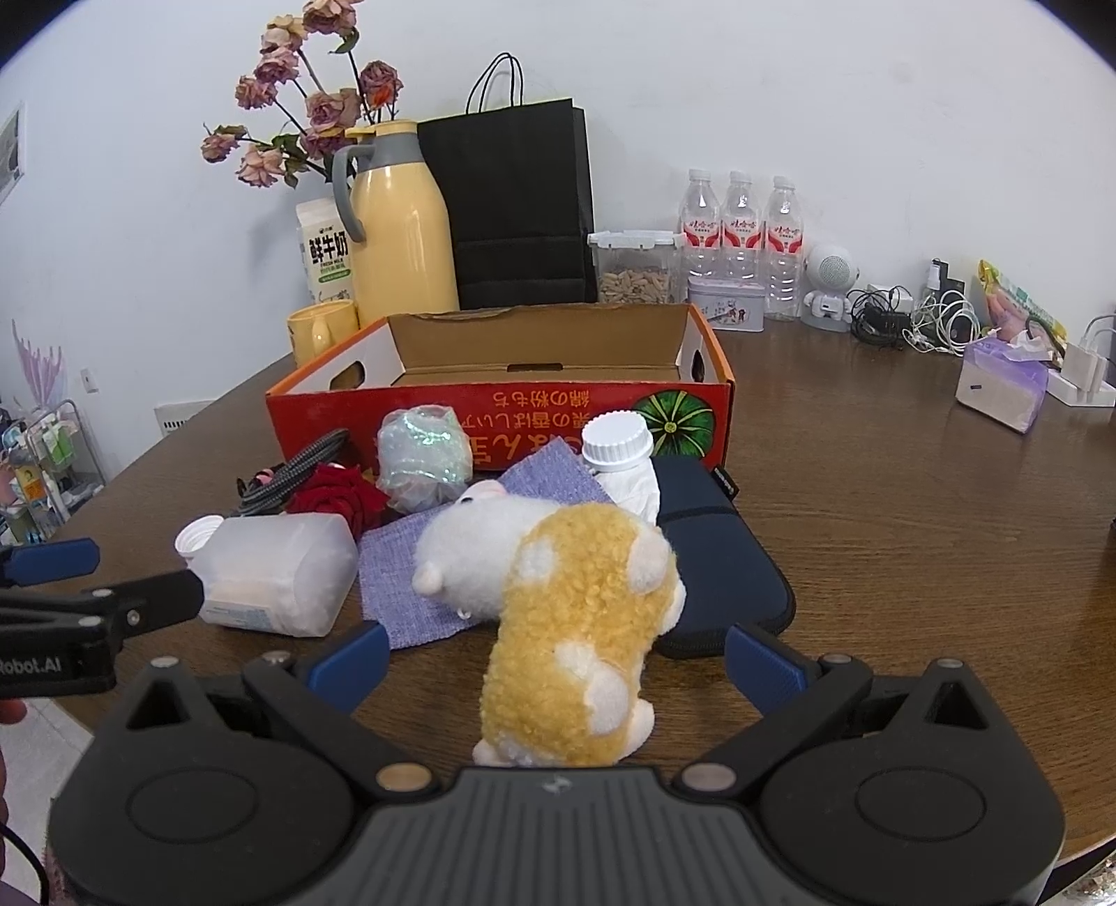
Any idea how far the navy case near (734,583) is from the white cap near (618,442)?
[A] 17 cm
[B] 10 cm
B
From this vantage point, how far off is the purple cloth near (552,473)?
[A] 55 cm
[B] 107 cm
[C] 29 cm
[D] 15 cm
C
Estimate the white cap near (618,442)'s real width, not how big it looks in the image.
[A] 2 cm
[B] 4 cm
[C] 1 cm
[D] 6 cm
B
